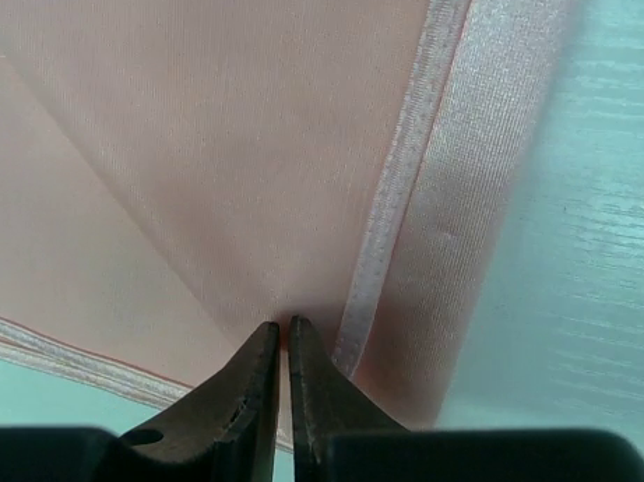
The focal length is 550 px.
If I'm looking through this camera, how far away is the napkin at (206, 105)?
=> 0.132 m, roughly.
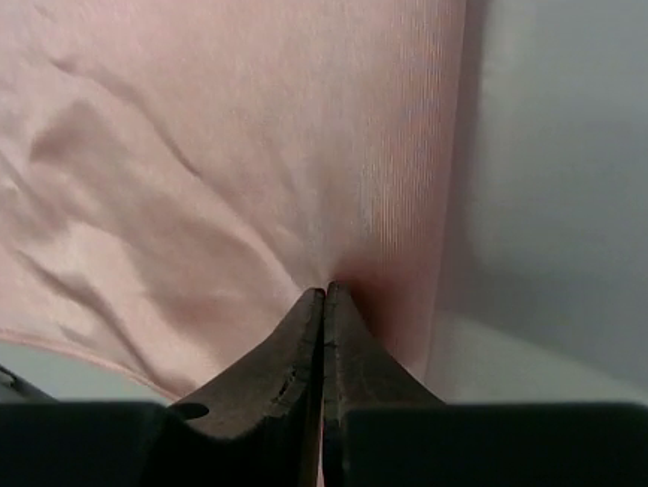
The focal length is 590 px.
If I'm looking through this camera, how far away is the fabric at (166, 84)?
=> 0.158 m, roughly.
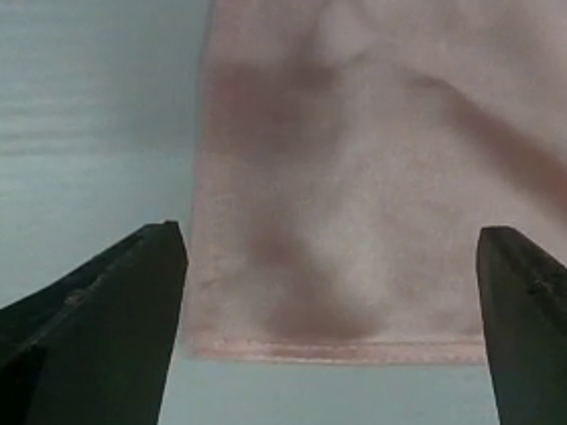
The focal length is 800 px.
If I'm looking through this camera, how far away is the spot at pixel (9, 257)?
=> 0.203 m, roughly.
